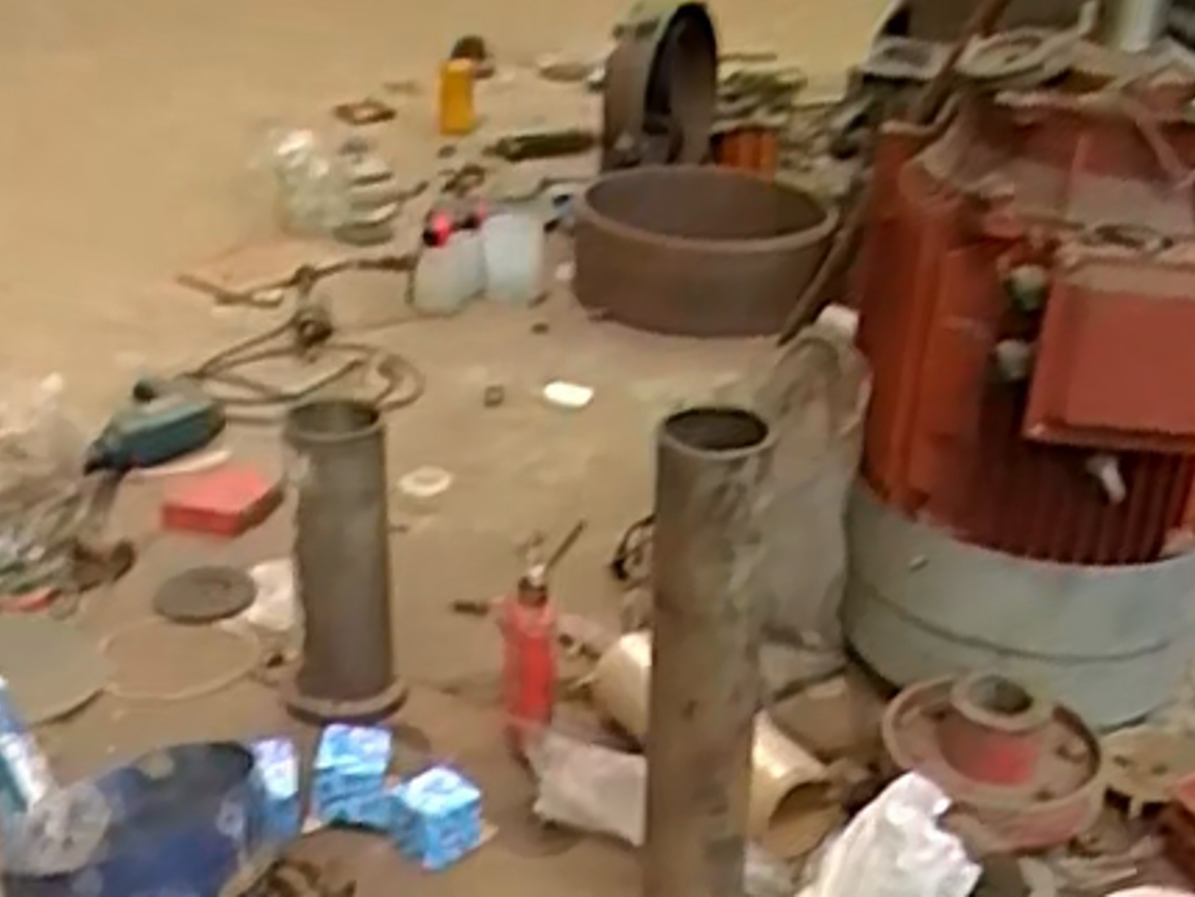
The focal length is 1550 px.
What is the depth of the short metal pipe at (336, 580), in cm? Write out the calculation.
Endpoints: (340, 398), (347, 721)
Physical size ≈ 29.1 cm
Apparent size = √((347 - 340)² + (721 - 398)²) = 323 px
Distance from the camera = focal length · physical size / apparent size = 1550 · 29.1 / 323 = 139.6 cm
